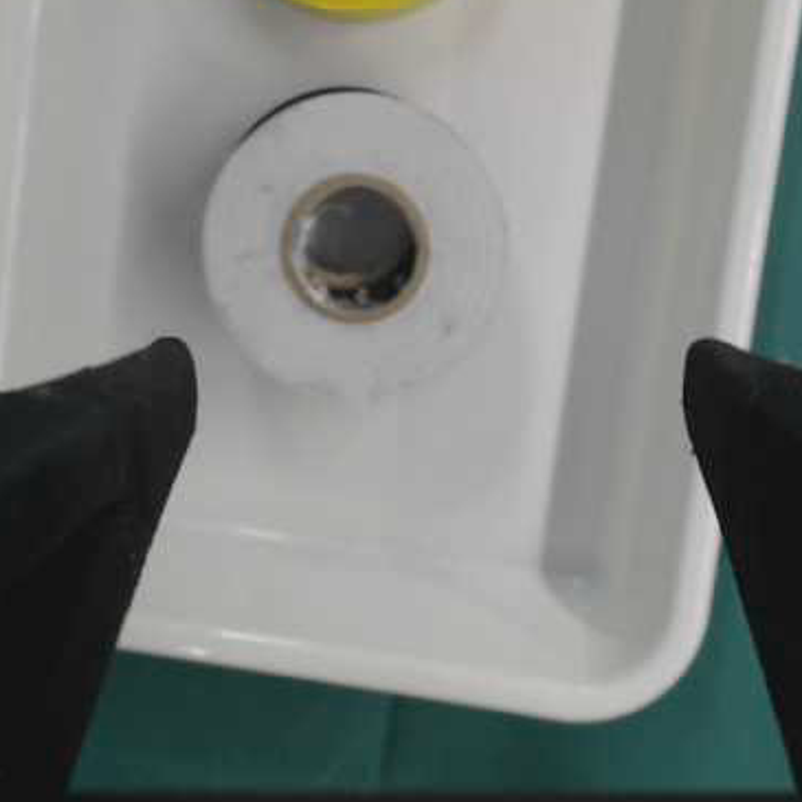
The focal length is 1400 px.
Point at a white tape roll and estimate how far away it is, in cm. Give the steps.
Position in the image: (352, 220)
Edge pixels: (281, 111), (426, 377)
Apparent span = √((426 − 281)² + (377 − 111)²) = 303 px
True span ≈ 7.5 cm
Depth = focal length × true span ÷ apparent span = 1400 × 7.5 ÷ 303 = 34.7 cm
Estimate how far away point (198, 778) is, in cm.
40.0
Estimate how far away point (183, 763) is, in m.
0.400
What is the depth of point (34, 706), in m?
0.128
